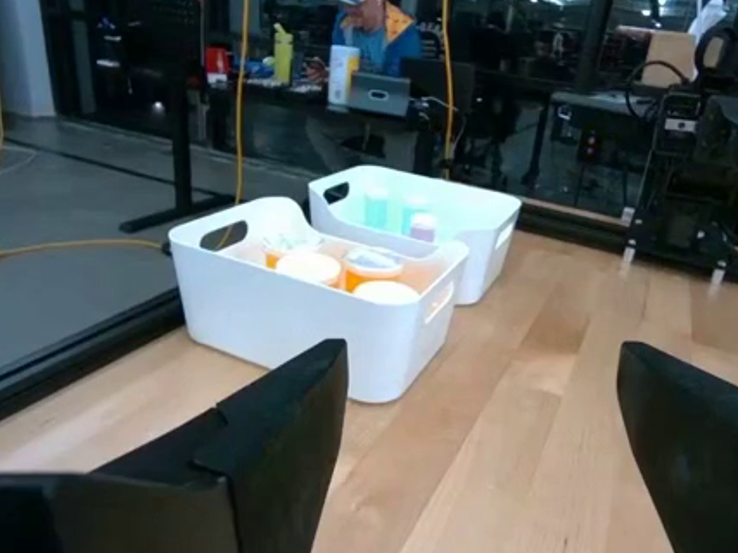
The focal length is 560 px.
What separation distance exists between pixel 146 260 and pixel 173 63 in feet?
2.932

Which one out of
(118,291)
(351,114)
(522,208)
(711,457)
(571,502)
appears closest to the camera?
(711,457)

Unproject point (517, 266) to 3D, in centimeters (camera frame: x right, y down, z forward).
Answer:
(17.0, -1.1, 62.2)

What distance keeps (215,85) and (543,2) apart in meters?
1.530

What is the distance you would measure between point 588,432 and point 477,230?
0.197 m

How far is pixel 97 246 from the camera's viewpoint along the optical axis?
2530 millimetres

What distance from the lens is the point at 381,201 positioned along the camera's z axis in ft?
2.021

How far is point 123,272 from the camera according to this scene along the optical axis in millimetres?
2333

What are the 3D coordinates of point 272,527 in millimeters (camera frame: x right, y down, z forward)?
(-12, 32, 74)

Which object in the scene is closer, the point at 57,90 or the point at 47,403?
the point at 47,403

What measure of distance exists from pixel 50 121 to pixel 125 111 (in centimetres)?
85.6

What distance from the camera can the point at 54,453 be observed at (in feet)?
1.052

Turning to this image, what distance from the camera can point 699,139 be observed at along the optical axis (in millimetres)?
492

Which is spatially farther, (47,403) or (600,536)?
(47,403)

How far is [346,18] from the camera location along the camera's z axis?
2230 millimetres

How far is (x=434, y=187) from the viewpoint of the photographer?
60.5 cm

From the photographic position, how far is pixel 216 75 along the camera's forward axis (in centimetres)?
237.7

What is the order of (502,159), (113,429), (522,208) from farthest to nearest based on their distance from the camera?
(502,159) > (522,208) > (113,429)

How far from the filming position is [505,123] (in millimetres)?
2730

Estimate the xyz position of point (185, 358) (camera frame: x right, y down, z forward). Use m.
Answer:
(-0.127, 0.058, 0.411)

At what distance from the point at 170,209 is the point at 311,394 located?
10.037ft

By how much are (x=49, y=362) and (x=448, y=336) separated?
28.1cm

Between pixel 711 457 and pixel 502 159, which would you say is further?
pixel 502 159
